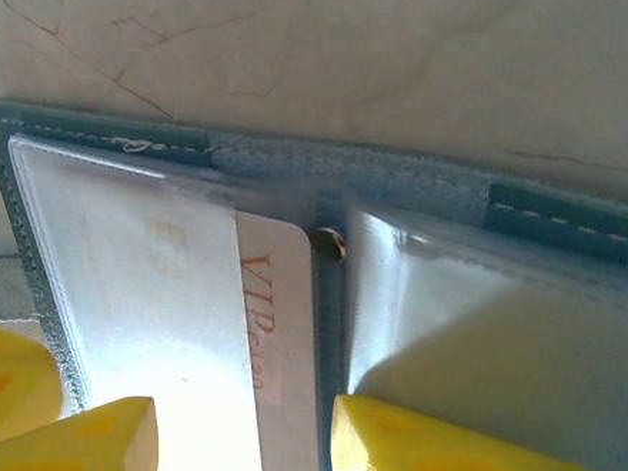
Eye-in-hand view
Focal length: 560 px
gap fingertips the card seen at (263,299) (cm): 2.1
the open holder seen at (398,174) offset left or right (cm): 2.1 to the right
